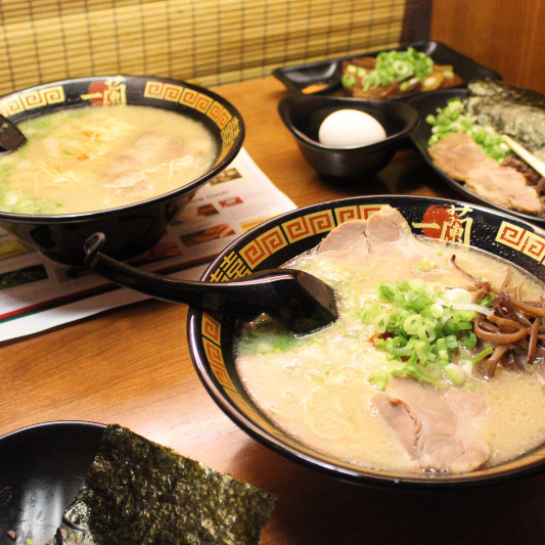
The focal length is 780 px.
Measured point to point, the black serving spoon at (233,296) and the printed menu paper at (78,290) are 15.2cm apart.
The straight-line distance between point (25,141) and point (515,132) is 33.8cm.
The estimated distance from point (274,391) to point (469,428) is 8.4cm.
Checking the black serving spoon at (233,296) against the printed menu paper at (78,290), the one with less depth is the black serving spoon.
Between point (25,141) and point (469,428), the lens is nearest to point (469,428).
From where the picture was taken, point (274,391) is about 33.9cm away.
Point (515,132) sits 56.5cm from the camera.
